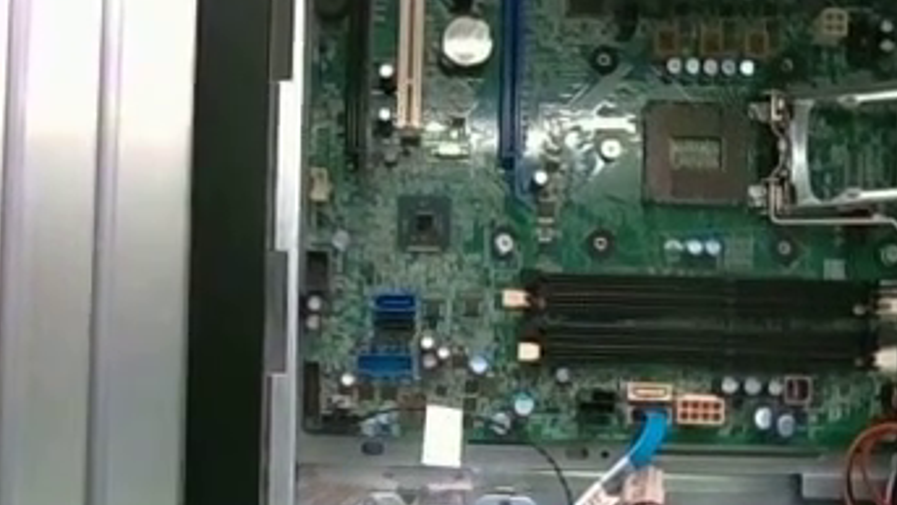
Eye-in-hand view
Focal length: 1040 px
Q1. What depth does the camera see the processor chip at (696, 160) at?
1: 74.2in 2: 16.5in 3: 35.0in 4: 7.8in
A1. 2

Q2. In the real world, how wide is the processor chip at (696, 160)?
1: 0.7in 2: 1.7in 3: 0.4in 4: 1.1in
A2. 2

